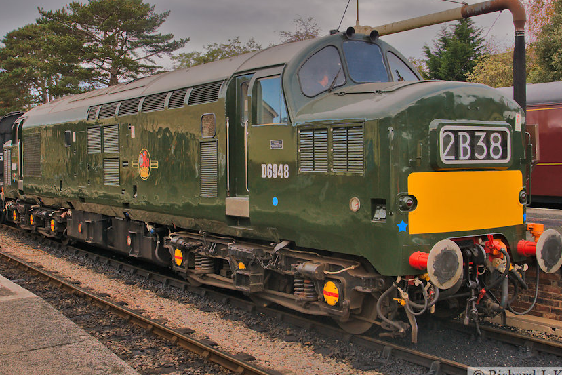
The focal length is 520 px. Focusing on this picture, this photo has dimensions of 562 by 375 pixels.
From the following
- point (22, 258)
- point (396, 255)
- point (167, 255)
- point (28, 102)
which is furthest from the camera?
point (28, 102)

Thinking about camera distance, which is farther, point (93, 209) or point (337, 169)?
point (93, 209)

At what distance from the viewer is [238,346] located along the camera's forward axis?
634 centimetres

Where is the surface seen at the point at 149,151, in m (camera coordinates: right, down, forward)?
(-2.22, -0.61, 8.89)

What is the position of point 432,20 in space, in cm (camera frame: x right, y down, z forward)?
(350, -386, 1210)

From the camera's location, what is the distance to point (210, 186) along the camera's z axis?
7.48m

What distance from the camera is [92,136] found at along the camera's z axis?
10914 mm

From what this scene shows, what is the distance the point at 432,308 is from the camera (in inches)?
218

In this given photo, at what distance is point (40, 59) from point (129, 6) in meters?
13.4

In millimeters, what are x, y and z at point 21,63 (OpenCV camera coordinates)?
(-19236, -9194, 38972)

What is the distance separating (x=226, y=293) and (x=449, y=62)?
32.8 metres

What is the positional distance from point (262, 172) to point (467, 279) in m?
2.68

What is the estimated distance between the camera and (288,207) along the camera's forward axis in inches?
244

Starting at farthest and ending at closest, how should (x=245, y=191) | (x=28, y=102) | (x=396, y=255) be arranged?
(x=28, y=102) → (x=245, y=191) → (x=396, y=255)

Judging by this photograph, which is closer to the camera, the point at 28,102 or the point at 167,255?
the point at 167,255

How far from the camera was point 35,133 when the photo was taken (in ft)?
44.9

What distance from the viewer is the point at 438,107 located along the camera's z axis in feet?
17.5

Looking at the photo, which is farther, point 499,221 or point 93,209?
point 93,209

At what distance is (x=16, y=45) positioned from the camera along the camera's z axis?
40.3 meters

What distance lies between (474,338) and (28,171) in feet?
40.5

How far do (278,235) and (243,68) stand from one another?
2320 millimetres

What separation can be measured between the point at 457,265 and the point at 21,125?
13.6 m

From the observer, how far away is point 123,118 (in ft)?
31.9
